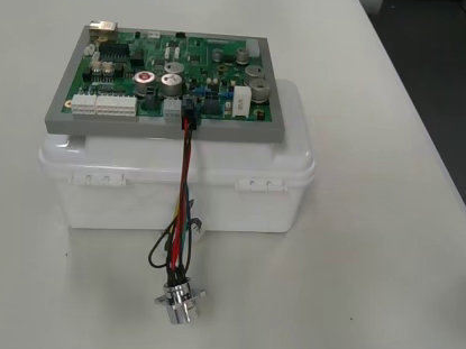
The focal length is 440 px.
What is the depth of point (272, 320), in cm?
41.6
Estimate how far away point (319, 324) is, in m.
0.42
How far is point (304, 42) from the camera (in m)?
0.83
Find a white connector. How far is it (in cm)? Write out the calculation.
Pixel: (79, 103)
Edge pixels: (71, 104), (94, 104)
Apparent size = 94 - 71 = 23 px
True size: about 1.9 cm
Depth = focal length * true size / apparent size = 440 * 1.9 / 23 = 36.3 cm
